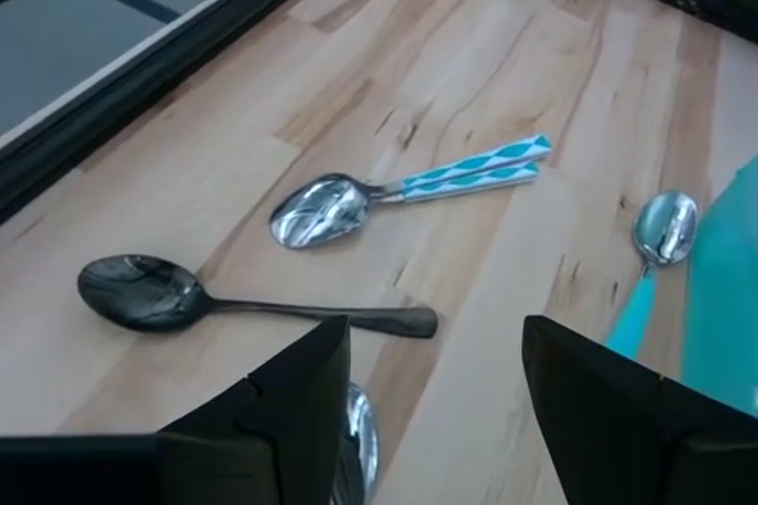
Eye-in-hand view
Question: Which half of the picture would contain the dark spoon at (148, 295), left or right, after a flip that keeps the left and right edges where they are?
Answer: Left

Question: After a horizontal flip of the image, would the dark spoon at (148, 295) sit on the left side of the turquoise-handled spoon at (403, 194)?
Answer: No

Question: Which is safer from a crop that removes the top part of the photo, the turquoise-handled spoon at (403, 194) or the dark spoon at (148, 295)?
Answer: The dark spoon

